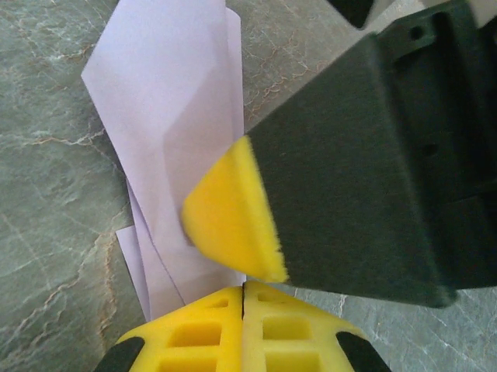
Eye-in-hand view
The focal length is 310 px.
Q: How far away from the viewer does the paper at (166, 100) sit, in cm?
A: around 11.1 centimetres
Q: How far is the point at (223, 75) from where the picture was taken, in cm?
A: around 13.2 centimetres
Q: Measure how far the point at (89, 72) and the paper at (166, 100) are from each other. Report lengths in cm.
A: around 2.6 centimetres
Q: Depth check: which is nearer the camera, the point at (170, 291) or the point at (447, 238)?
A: the point at (447, 238)
